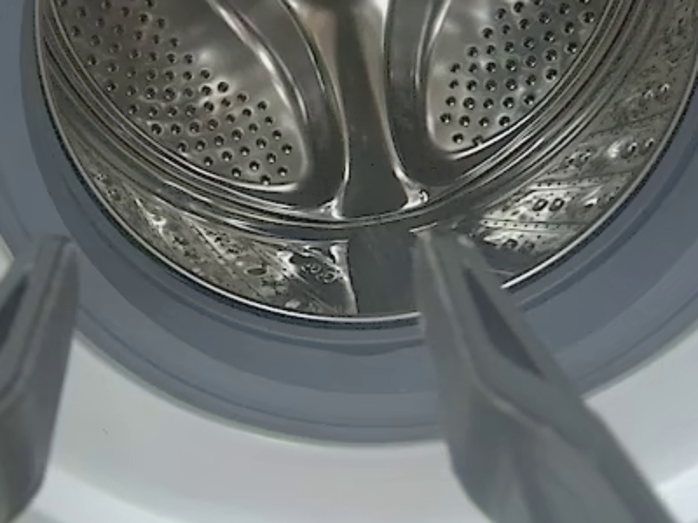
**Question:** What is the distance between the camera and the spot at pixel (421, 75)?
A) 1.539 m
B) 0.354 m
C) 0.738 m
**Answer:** C) 0.738 m

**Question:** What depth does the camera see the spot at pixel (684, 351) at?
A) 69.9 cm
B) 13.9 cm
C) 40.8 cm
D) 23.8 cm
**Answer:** C) 40.8 cm

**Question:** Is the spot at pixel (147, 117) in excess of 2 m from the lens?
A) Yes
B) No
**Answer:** B) No

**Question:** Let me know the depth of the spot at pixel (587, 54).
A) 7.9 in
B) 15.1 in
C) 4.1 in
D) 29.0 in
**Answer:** D) 29.0 in

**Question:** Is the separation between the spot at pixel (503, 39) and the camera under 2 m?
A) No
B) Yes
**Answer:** B) Yes

